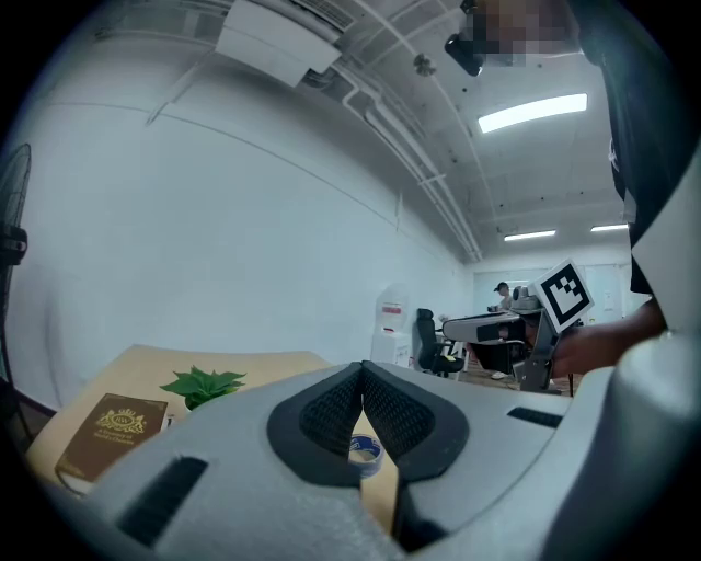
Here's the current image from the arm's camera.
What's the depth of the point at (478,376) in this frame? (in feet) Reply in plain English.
7.2 feet.
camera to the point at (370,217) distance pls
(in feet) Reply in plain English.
Approximately 5.6 feet.
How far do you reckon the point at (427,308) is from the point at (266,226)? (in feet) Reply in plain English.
They're about 8.0 feet apart.
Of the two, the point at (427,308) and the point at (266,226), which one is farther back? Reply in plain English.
Probably the point at (427,308).
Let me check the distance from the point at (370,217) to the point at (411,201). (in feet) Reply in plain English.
That's roughly 3.7 feet.
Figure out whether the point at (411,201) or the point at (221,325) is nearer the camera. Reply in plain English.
The point at (221,325) is in front.
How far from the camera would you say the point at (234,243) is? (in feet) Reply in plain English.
Approximately 2.8 feet.
